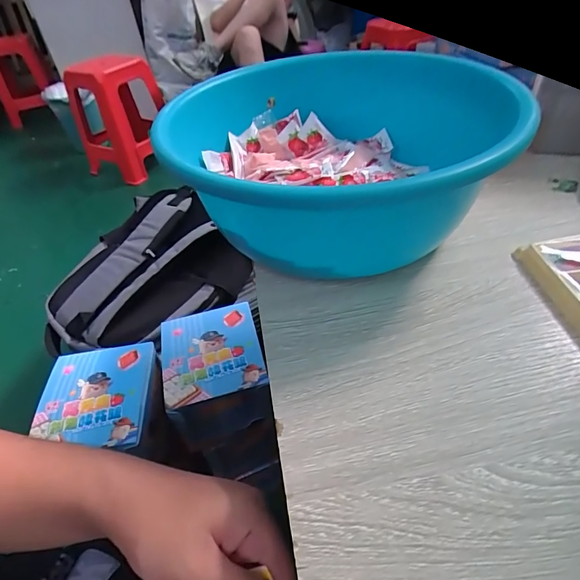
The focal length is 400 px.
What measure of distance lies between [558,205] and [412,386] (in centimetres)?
24.7

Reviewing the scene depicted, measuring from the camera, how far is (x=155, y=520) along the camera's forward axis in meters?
0.234

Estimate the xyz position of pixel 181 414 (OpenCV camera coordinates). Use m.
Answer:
(-0.150, 0.172, 0.557)

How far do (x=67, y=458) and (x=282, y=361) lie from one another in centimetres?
15.8

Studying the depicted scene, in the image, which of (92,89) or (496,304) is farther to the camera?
(92,89)

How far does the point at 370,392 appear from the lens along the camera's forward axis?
24.7cm

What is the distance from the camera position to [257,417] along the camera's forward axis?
607 mm

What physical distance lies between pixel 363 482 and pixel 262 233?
0.530ft

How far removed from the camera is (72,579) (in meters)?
0.312

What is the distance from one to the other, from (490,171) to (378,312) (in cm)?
11.6

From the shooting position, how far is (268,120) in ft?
1.412

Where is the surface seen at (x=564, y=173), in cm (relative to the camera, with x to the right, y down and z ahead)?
(27.1, -11.5, 39.9)

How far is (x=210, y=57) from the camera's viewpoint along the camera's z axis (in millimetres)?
1547

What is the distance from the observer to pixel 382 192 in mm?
221

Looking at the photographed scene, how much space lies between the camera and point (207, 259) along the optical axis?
2.779 feet

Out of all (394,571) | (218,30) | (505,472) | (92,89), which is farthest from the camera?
(92,89)

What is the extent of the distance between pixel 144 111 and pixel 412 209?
2685 millimetres

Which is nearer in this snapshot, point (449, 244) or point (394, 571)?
point (394, 571)

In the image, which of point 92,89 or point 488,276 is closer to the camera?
point 488,276

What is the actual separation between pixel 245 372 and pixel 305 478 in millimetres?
374

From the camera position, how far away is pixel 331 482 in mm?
210

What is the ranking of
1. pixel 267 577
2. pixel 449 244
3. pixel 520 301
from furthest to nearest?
pixel 449 244 > pixel 520 301 > pixel 267 577

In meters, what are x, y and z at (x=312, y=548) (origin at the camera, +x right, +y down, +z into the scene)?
(0.010, 0.121, 0.189)
